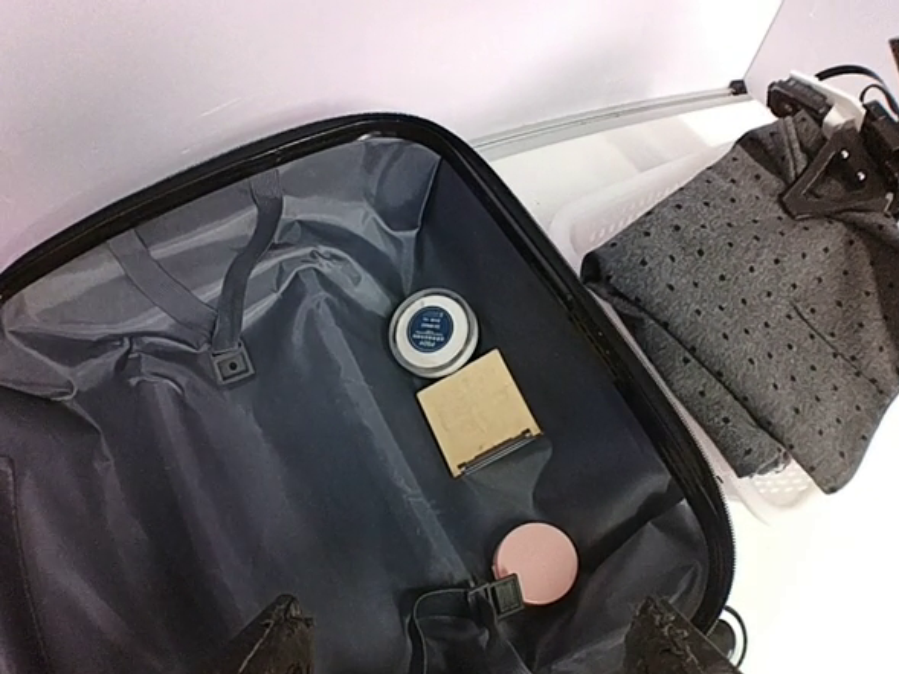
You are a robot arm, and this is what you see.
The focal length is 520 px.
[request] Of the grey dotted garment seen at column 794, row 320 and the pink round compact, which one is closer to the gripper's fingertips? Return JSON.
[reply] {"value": "pink round compact"}
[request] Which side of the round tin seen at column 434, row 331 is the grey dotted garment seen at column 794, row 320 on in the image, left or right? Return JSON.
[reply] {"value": "right"}
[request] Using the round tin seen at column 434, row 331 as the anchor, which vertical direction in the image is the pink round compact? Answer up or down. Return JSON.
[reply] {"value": "down"}
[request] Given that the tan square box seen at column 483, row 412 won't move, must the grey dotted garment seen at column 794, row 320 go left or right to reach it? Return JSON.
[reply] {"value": "left"}
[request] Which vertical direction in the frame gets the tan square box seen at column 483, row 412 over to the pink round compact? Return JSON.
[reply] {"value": "down"}
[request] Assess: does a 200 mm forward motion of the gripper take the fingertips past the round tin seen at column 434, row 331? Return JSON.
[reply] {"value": false}
